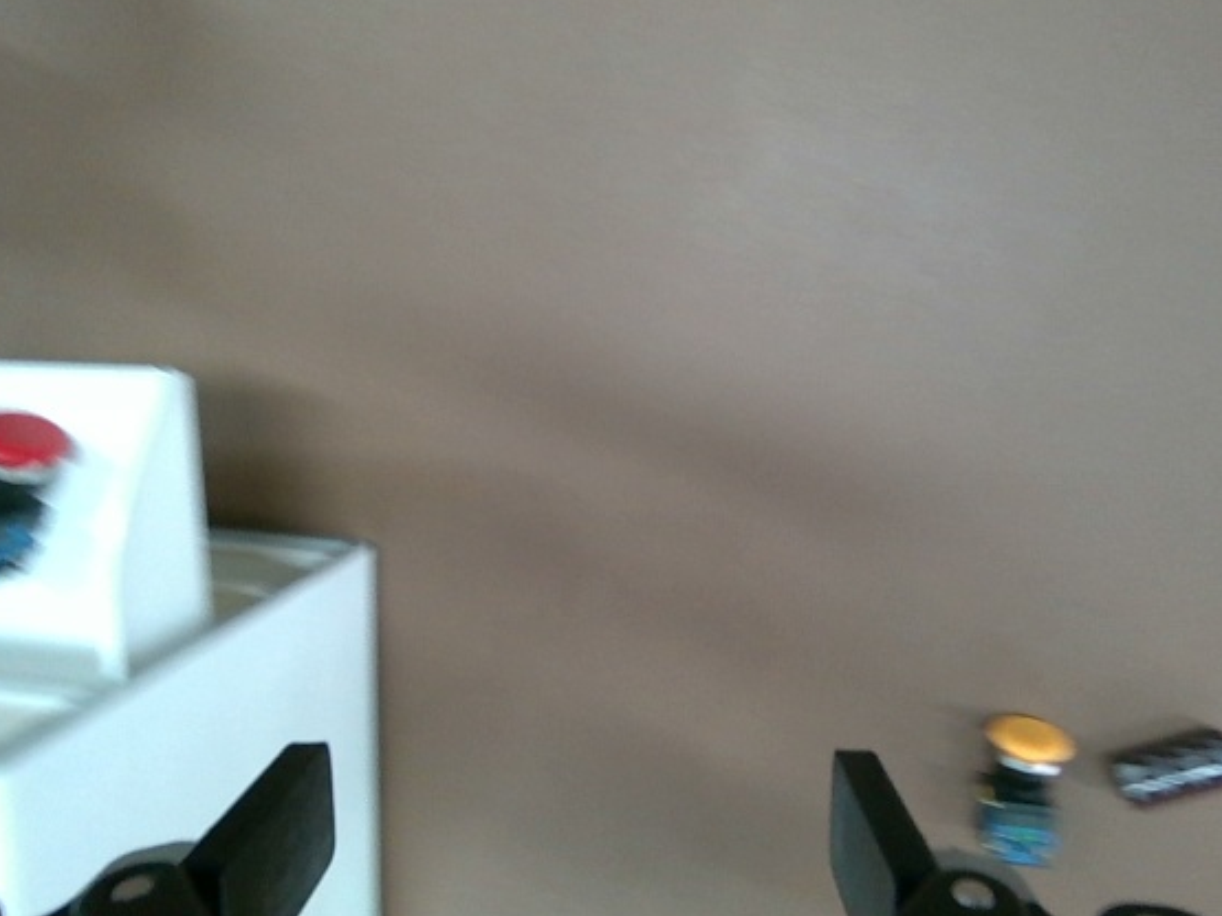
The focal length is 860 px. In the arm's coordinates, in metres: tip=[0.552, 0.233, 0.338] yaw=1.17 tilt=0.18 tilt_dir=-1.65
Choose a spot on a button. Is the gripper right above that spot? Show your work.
Button: pixel (18, 443)
Going straight down, the gripper lands at: (720, 463)
Offset right in the picture ≈ -0.297 m
Offset up in the picture ≈ 0.034 m
Picture right, in the arm's axes = (cos(yaw), sin(yaw)) = (cos(1.17), sin(1.17)) = (0.390, 0.921)
Picture up, in the arm's axes = (-sin(yaw), cos(yaw)) = (-0.921, 0.390)
Move = offset right × picture right + offset up × picture up = -0.297 × (0.390, 0.921) + 0.034 × (-0.921, 0.390) = (-0.147, -0.260) m
Target = tip + move = (0.552, 0.233) + (-0.147, -0.260) = (0.405, -0.027) m
Distance to move = √((-0.147)² + (-0.260)²) = 0.299 m
Lined up (within 0.02 m)? 0.299 ≥ 0.02, so no
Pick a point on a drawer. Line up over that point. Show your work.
Drawer: pixel (91, 569)
Going straight down, the gripper lands at: (720, 463)
Offset right in the picture ≈ -0.270 m
Offset up in the picture ≈ -0.023 m
Picture right, in the arm's axes = (cos(yaw), sin(yaw)) = (cos(1.17), sin(1.17)) = (0.390, 0.921)
Picture up, in the arm's axes = (-sin(yaw), cos(yaw)) = (-0.921, 0.390)
Move = offset right × picture right + offset up × picture up = -0.270 × (0.390, 0.921) + (-0.023) × (-0.921, 0.390) = (-0.084, -0.258) m
Target = tip + move = (0.552, 0.233) + (-0.084, -0.258) = (0.468, -0.025) m
Distance to move = √((-0.084)² + (-0.258)²) = 0.271 m
Lined up already (within 0.02 m)? 0.271 ≥ 0.02, so no
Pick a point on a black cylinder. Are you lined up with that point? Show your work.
Black cylinder: pixel (1179, 767)
Going straight down, the gripper lands at: (720, 463)
Offset right in the picture ≈ 0.257 m
Offset up in the picture ≈ -0.165 m
Picture right, in the arm's axes = (cos(yaw), sin(yaw)) = (cos(1.17), sin(1.17)) = (0.390, 0.921)
Picture up, in the arm's axes = (-sin(yaw), cos(yaw)) = (-0.921, 0.390)
Move = offset right × picture right + offset up × picture up = 0.257 × (0.390, 0.921) + (-0.165) × (-0.921, 0.390) = (0.252, 0.172) m
Target = tip + move = (0.552, 0.233) + (0.252, 0.172) = (0.804, 0.405) m
Distance to move = √(0.252² + 0.172²) = 0.305 m
Lined up (within 0.02 m)? 0.305 ≥ 0.02, so no
